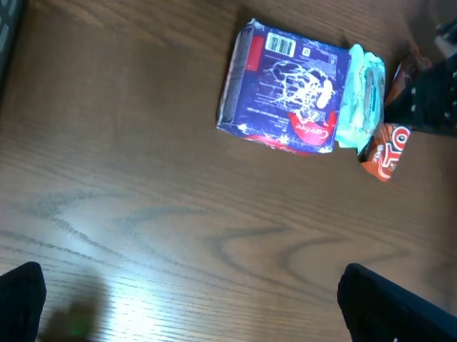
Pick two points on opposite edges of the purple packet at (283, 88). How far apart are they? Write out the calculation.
Physical size ≈ 13.0 cm
Edges: (227, 74), (340, 103)
Size in the image = √((340 - 227)² + (103 - 74)²) = 117 px
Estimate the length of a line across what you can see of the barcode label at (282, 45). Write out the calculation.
Physical size ≈ 3.1 cm
Edges: (267, 40), (294, 49)
Size in the image = √((294 - 267)² + (49 - 40)²) = 28 px
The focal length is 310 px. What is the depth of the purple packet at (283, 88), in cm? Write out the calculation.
Depth = focal length × physical size / size in the image = 310 × 13.0 / 117 = 34.4 cm
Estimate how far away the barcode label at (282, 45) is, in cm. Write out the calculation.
Depth = focal length × physical size / size in the image = 310 × 3.1 / 28 = 34.3 cm
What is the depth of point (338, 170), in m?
0.415
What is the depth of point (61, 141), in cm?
35.0
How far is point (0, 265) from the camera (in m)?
0.347
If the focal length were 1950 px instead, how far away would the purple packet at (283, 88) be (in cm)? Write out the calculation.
Depth = focal length × physical size / size in the image = 1950 × 13.0 / 117 = 216.7 cm
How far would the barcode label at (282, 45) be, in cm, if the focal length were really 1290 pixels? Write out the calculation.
Depth = focal length × physical size / size in the image = 1290 × 3.1 / 28 = 142.8 cm
